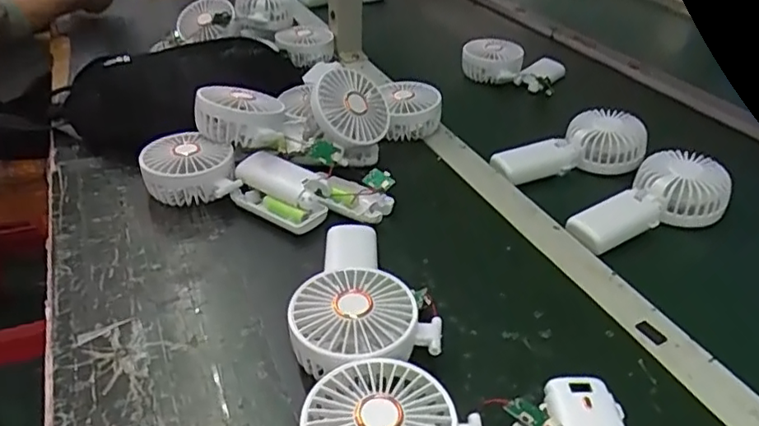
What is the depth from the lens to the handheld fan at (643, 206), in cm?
58.7
